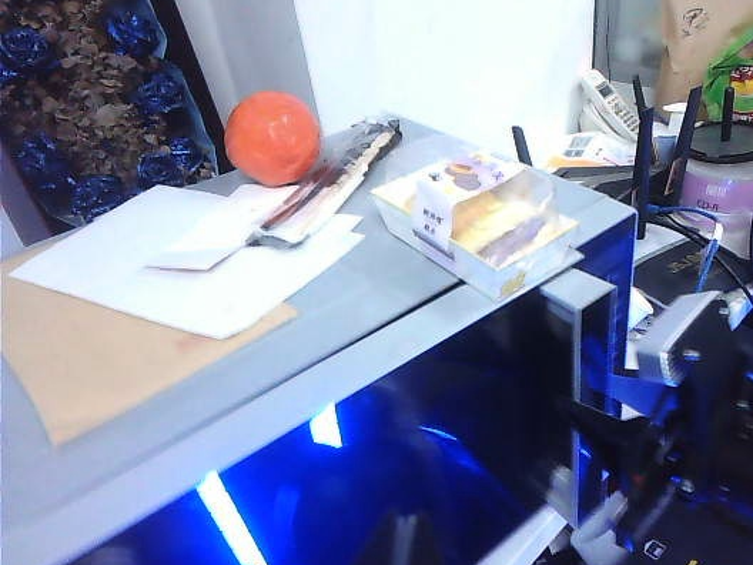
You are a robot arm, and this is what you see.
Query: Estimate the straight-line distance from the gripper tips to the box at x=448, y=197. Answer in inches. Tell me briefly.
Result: The Euclidean distance from the gripper fingertips to the box at x=448, y=197 is 12.8in.
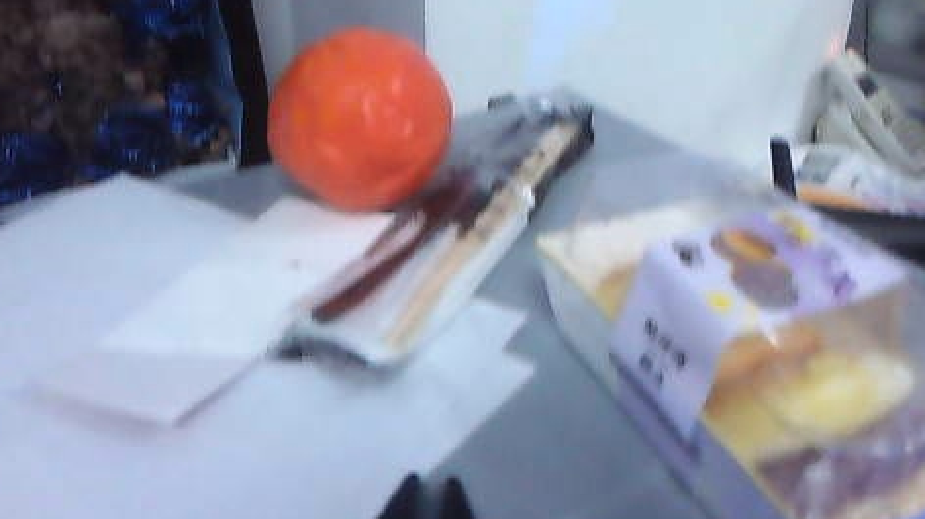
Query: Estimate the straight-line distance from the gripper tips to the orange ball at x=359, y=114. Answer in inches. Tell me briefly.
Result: The Euclidean distance from the gripper fingertips to the orange ball at x=359, y=114 is 10.4in.
